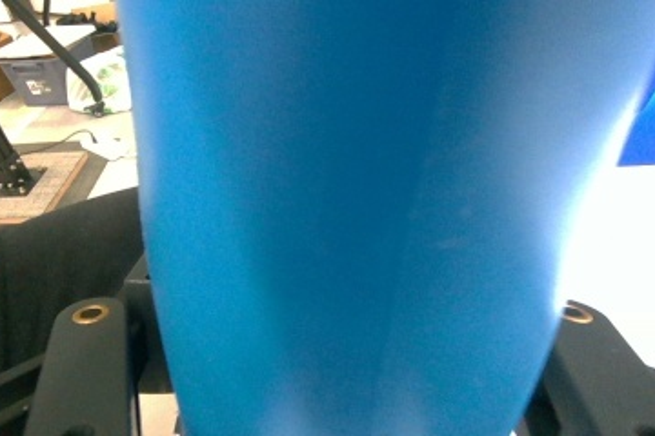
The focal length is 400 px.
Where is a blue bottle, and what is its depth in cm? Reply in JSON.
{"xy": [377, 137], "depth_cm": 3.9}
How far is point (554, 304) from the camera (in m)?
0.058
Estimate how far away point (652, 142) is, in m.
0.291
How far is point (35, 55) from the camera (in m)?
1.980
